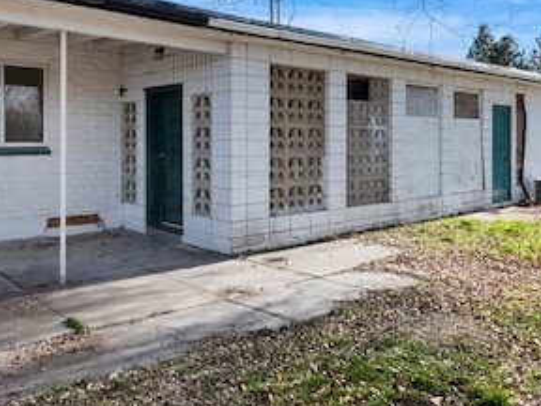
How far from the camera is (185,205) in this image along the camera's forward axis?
826 cm

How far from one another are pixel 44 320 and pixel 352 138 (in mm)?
5981

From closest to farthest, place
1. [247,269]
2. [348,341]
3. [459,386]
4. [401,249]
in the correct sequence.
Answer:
[459,386] < [348,341] < [247,269] < [401,249]

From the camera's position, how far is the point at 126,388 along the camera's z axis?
365cm

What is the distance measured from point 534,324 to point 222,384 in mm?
2841

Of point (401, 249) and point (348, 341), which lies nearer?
point (348, 341)

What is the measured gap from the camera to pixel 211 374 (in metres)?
3.90

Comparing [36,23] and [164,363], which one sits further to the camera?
[36,23]

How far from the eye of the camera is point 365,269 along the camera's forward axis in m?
7.12

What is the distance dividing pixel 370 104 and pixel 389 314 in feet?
17.3

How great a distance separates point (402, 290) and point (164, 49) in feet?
15.5

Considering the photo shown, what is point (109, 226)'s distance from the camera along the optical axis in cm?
913

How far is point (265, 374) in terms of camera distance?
394 centimetres

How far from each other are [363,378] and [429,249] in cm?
475

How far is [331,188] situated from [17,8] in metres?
5.30

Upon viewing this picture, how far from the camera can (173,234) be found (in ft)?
28.1

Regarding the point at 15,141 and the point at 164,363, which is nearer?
the point at 164,363

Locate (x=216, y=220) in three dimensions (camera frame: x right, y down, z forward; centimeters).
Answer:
(-75, 22, 781)

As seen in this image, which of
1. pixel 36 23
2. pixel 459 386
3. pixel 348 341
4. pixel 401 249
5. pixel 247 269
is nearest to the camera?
pixel 459 386

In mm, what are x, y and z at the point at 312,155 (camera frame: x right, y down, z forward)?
(604, -747, 8842)

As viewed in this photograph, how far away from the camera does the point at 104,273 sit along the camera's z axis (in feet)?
21.6

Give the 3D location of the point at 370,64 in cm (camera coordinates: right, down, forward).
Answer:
(162, -229, 958)

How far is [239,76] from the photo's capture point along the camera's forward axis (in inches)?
296
